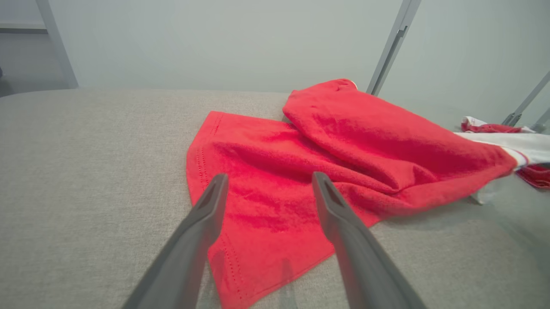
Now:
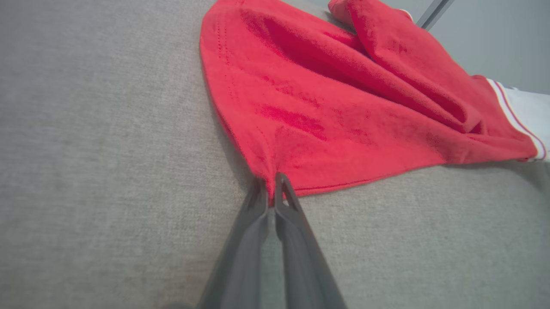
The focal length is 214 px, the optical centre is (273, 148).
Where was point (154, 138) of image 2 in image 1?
hidden
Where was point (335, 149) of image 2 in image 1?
[302, 238]
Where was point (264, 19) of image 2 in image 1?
[231, 146]
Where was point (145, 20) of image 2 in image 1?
[149, 166]
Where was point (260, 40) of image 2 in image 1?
[233, 161]
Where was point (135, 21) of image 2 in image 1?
[142, 169]
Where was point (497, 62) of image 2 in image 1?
[460, 82]
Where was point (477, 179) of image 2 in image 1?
[437, 225]
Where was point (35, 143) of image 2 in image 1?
[87, 292]
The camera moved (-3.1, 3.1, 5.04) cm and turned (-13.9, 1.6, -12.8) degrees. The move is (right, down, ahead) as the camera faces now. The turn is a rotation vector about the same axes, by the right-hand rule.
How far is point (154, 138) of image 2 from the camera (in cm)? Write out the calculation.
Same point in image 1: hidden, so can't triangulate
Depth ≈ 10.1 cm
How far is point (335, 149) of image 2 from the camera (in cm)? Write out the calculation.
Same point in image 1: (302, 238)
Lens distortion: small
Without the rotation = (302, 238) rotated by (13.9, -1.6, 12.8) degrees = (281, 185)
Disparity in x = 281 - 335 = -54 px
Pixels from centre = 281 - 273 = 8 px
Depth = (focal length · move right - pixels from centre · move ahead) / disparity = (214 · (-3.1) - 8 · 5.04) / (-54) = (-663.4 - 40.32) / (-54) = -703.72 / (-54) = 13.0 cm
